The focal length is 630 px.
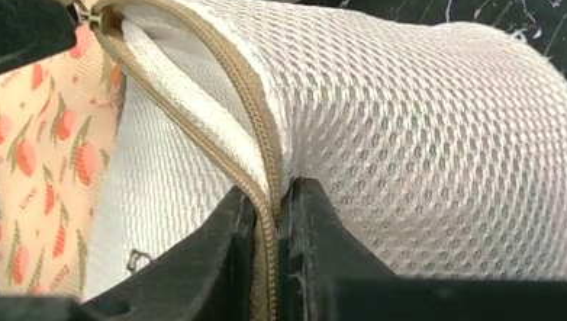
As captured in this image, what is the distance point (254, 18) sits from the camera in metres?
0.17

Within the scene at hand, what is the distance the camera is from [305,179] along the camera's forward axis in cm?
14.2

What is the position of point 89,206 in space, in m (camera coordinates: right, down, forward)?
(-0.126, 0.029, 0.416)

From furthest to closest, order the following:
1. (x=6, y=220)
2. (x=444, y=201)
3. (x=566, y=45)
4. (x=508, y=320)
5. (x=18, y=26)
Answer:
1. (x=6, y=220)
2. (x=566, y=45)
3. (x=444, y=201)
4. (x=18, y=26)
5. (x=508, y=320)

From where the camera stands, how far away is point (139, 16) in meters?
0.17

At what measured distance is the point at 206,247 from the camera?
0.325ft

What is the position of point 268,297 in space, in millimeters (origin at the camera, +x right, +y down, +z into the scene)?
(-3, 25, 120)

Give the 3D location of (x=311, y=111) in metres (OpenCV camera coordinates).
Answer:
(0.007, -0.012, 0.155)

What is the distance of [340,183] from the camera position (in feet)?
0.53

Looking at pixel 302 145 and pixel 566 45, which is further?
pixel 566 45

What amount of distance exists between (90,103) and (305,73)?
33.1cm

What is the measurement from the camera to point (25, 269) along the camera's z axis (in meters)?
0.46

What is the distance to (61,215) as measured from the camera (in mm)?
445

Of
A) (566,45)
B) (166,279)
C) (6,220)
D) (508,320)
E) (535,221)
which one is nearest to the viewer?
(508,320)

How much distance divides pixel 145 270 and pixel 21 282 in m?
0.41

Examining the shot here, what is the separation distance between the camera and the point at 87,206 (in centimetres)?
41.8

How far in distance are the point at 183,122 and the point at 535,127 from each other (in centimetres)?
11.8

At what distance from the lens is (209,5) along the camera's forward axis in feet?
0.54

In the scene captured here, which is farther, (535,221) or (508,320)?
(535,221)

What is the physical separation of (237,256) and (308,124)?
62mm

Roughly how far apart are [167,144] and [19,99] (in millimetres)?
385

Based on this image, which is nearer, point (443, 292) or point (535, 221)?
point (443, 292)

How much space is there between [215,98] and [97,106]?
12.48 inches
